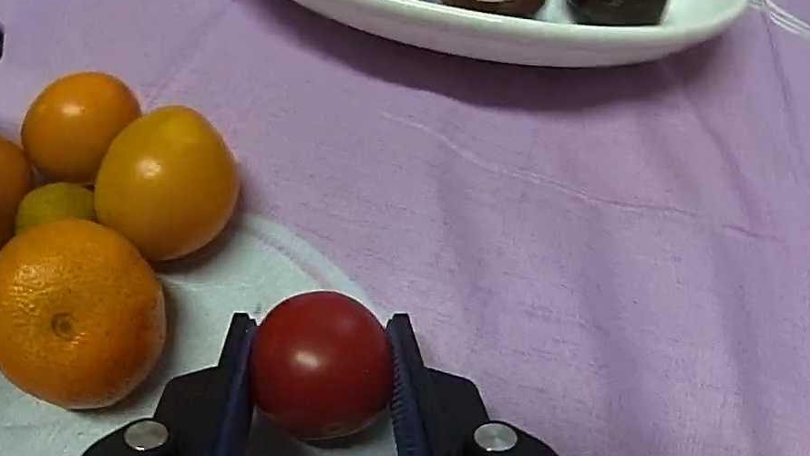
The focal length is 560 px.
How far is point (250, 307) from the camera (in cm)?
13.8
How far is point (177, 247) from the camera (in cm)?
13.1
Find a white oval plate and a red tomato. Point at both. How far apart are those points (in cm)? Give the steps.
White oval plate: at (502, 42), depth ~ 15.1 cm
Red tomato: at (320, 363), depth ~ 10.2 cm
Gap across the image ~ 9.1 cm
Depth gap = 15.1 - 10.2 = 4.9 cm
Straight-line distance = sqrt(gap across the image**2 + depth gap**2) = sqrt(9.1**2 + 4.9**2) = 10.3 cm
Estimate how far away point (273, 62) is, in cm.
19.3
